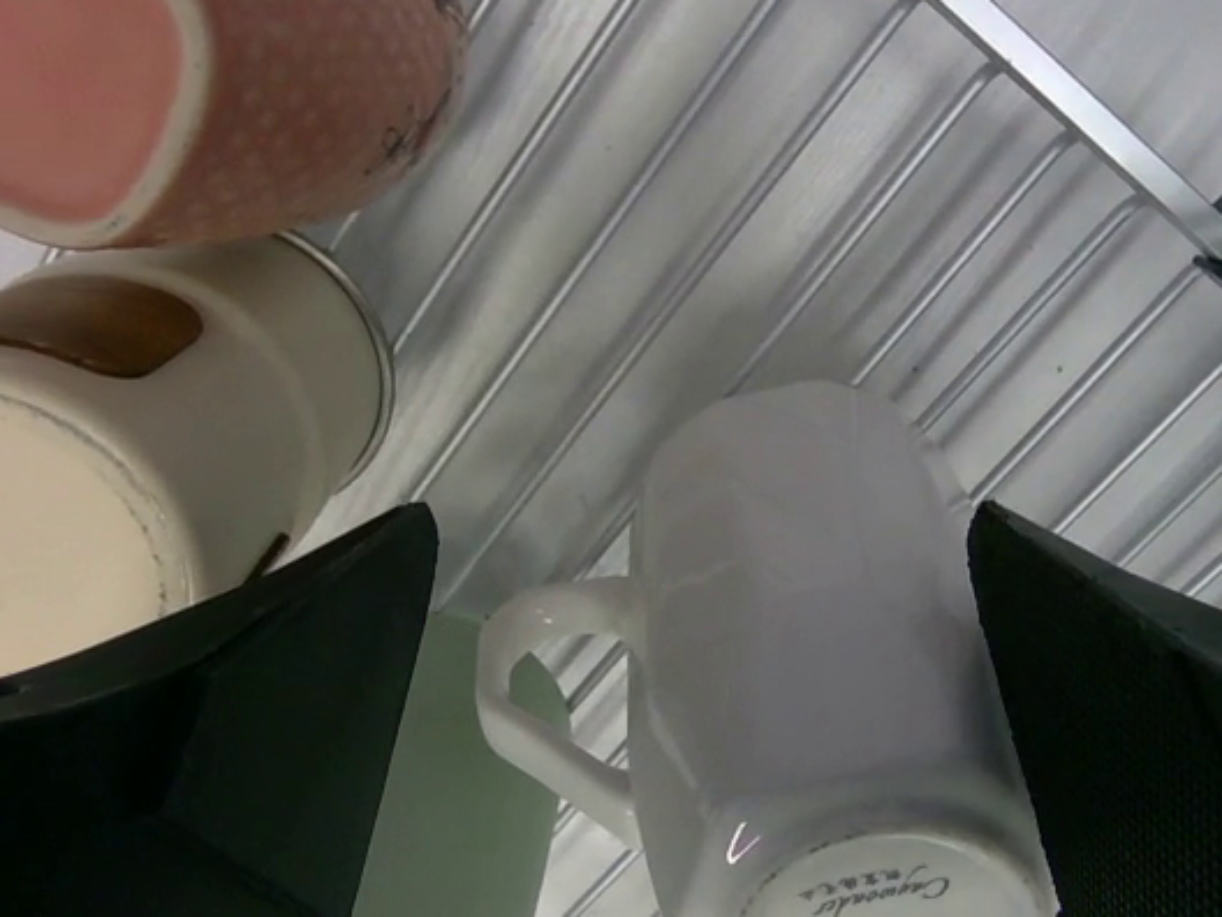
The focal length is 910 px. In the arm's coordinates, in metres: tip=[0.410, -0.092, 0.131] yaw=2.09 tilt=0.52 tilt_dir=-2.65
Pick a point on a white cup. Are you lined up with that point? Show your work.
White cup: at (813, 626)
Going straight down, the gripper lands at: (693, 300)
Error right in the image ≈ 0.018 m
Error up in the image ≈ -0.014 m
Image right, in the arm's axes = (cos(yaw), sin(yaw)) = (cos(2.09), sin(2.09)) = (-0.496, 0.868)
Image up, in the arm's axes = (-sin(yaw), cos(yaw)) = (-0.868, -0.496)
Move = error right × image right + error up × image up = 0.018 × (-0.496, 0.868) + (-0.014) × (-0.868, -0.496) = (0.003, 0.023) m
Goal = tip + move = (0.410, -0.092) + (0.003, 0.023) = (0.413, -0.069) m
Distance to move = √(0.003² + 0.023²) = 0.023 m
Lined up (within 0.02 m)? 0.023 ≥ 0.02, so no
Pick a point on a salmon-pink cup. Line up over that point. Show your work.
Salmon-pink cup: at (177, 24)
Going straight down, the gripper lands at: (693, 300)
Error right in the image ≈ -0.061 m
Error up in the image ≈ 0.073 m
Image right, in the arm's axes = (cos(yaw), sin(yaw)) = (cos(2.09), sin(2.09)) = (-0.496, 0.868)
Image up, in the arm's axes = (-sin(yaw), cos(yaw)) = (-0.868, -0.496)
Move = error right × image right + error up × image up = -0.061 × (-0.496, 0.868) + 0.073 × (-0.868, -0.496) = (-0.033, -0.089) m
Goal = tip + move = (0.410, -0.092) + (-0.033, -0.089) = (0.377, -0.181) m
Distance to move = √((-0.033)² + (-0.089)²) = 0.095 m
Lined up before the move (within 0.02 m)? 0.095 ≥ 0.02, so no
